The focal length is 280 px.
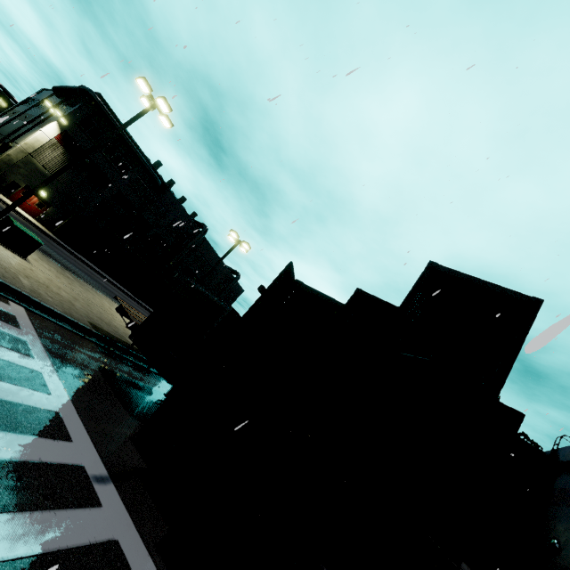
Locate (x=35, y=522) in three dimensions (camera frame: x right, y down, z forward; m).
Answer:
(-3.01, 2.86, 3.44)

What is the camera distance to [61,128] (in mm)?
30828

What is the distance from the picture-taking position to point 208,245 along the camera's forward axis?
5181cm

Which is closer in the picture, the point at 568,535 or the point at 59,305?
the point at 59,305

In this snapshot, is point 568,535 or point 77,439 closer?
point 77,439

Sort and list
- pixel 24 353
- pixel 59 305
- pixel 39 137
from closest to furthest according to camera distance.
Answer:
pixel 24 353 < pixel 59 305 < pixel 39 137

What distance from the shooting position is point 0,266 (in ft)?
31.7

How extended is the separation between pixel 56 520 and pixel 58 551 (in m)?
0.43

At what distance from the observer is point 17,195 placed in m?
30.6

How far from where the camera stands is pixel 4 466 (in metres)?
3.77

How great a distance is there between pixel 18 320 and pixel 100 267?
3682 centimetres

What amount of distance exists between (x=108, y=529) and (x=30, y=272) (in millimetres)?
11852

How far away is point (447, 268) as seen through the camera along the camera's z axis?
297 inches

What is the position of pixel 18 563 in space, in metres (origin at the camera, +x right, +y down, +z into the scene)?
(-2.76, 2.88, 2.95)

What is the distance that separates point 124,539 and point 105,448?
6.83 ft

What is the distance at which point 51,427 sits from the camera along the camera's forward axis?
5.10m

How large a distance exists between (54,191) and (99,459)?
38.3 m

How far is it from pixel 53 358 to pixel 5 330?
122 cm

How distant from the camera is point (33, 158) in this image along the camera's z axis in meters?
30.3

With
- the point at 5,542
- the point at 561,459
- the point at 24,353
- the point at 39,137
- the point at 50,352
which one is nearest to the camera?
the point at 5,542

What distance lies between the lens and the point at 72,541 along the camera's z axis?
3566 millimetres

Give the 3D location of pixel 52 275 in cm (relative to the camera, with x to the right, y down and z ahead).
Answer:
(-1174, -47, 1442)
